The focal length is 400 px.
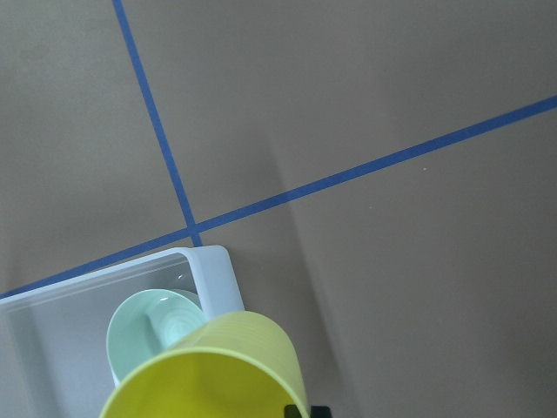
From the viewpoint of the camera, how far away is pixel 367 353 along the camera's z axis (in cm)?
39.8

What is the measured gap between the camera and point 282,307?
0.415 metres

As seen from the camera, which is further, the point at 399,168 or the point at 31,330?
the point at 31,330

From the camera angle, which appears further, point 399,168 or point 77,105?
point 77,105

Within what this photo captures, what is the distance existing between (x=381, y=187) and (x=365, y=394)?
20.4cm

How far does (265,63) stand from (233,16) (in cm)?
6.0

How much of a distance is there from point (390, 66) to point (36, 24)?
40.0 centimetres

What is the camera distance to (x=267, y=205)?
414 mm

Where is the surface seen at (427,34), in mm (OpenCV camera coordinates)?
(138, -164, 375)

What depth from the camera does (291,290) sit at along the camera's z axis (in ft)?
1.352

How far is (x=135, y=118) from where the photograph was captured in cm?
44.2

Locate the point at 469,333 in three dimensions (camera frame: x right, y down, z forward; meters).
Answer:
(0.178, 0.113, 0.377)

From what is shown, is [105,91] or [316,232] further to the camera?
[105,91]

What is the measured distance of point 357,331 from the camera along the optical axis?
39.9 centimetres

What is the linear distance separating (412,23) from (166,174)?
0.942ft

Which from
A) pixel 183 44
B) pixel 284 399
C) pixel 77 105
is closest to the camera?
pixel 284 399

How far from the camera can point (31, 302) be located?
477mm

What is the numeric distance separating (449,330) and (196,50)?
37.7 cm

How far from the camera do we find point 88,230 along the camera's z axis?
460mm

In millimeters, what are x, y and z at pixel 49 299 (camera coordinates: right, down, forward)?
(-270, 103, 474)

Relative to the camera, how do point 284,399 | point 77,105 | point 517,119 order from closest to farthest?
1. point 284,399
2. point 517,119
3. point 77,105

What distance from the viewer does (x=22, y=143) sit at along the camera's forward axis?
0.474 meters

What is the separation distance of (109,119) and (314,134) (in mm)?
230
